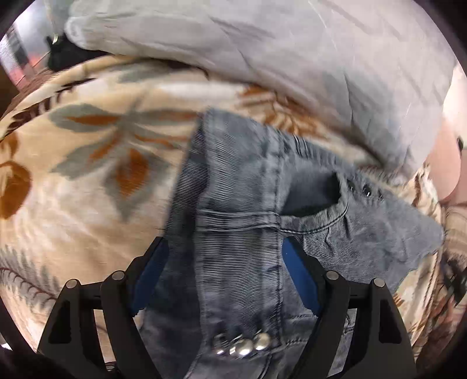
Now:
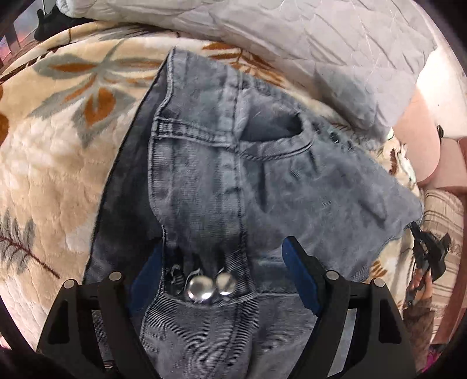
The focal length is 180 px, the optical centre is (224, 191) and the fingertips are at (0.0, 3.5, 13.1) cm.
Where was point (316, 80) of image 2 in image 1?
[352, 127]
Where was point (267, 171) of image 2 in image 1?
[305, 244]
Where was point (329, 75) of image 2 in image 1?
[365, 124]
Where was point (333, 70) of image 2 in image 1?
[369, 117]
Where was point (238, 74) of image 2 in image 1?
[279, 137]
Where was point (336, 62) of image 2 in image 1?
[372, 109]
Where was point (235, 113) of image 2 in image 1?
[277, 187]
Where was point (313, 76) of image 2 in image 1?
[350, 124]
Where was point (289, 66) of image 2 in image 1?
[325, 113]
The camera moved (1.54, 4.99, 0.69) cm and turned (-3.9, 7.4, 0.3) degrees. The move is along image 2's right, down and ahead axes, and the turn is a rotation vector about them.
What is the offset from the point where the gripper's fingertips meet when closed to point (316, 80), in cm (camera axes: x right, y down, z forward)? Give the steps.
Match in image 1: (352, 127)
Lens distortion: too large to triangulate
Depth: about 17.0 cm
Right of the camera: about 11.5 cm
Down from the camera: about -13.8 cm
Offset = (right, down, depth) - fingertips = (11.5, -13.8, 17.0) - (0.0, 3.5, 13.1) = (11.5, -17.3, 3.9) cm
If I closed now, would that point be between the fingertips? no
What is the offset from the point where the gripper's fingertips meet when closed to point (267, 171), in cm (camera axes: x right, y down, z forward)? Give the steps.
Match in image 1: (305, 244)
Lens distortion: too large to triangulate
Depth: about 13.9 cm
Right of the camera = (x - centre x) * depth / focal length = (267 - 224) * 13.9 / 180 = 3.3 cm
Down from the camera = (y - centre y) * depth / focal length = (171 - 191) * 13.9 / 180 = -1.5 cm
Offset = (right, down, depth) - fingertips = (3.3, -1.5, 13.9) - (0.0, 3.5, 13.1) = (3.3, -5.0, 0.8) cm
If I closed now, would that point be between the fingertips? no
